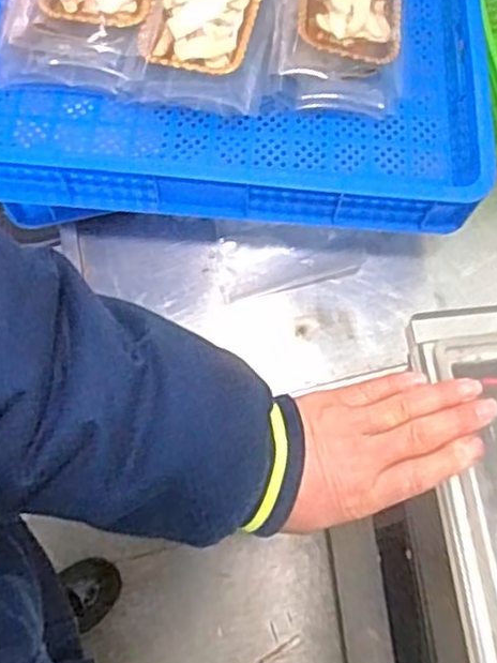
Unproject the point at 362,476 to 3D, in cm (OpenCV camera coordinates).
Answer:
(6.6, 7.9, 44.5)

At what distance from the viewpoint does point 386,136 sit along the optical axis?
2.690 ft

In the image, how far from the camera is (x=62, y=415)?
1.166ft

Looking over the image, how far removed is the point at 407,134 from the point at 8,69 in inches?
18.30

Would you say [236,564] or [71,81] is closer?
[71,81]

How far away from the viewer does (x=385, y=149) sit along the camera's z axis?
2.699ft

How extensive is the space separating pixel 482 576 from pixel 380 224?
41.7 cm

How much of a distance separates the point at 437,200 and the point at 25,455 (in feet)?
1.73

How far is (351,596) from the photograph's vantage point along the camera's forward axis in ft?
4.05

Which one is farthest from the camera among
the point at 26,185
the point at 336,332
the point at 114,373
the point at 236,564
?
the point at 236,564

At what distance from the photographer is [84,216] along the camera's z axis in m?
0.91

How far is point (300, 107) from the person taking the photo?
81.8cm

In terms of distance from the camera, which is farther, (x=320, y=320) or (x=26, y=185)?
(x=320, y=320)

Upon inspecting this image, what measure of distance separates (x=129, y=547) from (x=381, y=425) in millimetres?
907

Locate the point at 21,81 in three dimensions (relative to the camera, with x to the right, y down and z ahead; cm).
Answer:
(-26.1, -28.7, 81.2)

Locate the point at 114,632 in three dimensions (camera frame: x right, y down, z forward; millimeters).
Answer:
(-203, 444, 1247)

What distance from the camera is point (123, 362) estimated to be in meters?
0.38

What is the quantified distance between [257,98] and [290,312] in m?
0.26

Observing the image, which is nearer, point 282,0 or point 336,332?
point 282,0

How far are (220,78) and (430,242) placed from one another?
333 mm

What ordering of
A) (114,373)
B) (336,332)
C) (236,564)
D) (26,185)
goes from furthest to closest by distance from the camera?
(236,564) > (336,332) > (26,185) > (114,373)

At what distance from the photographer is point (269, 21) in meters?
0.78

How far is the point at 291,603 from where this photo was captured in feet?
4.10
